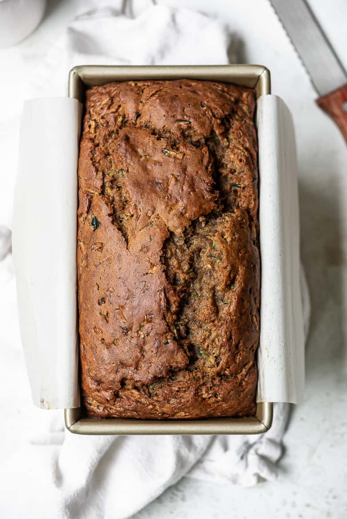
Of the golden loaf pan and the point at <237, 18>, the camera is closer to the golden loaf pan.
The photo places the cracked bread crust at a depth of 49.3 cm.
The point at <145, 28> is at a depth of 63.6 cm.
The z-distance from the camera to the point at <238, 331> is 49.9 cm.
